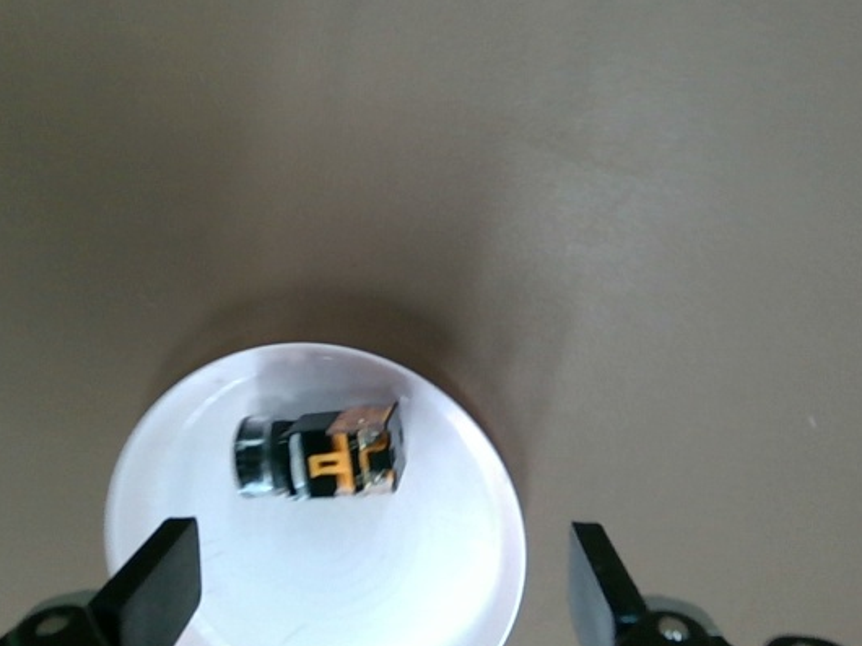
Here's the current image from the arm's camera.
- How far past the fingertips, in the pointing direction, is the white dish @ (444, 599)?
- ~11.4 centimetres
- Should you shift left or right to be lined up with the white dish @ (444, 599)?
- right
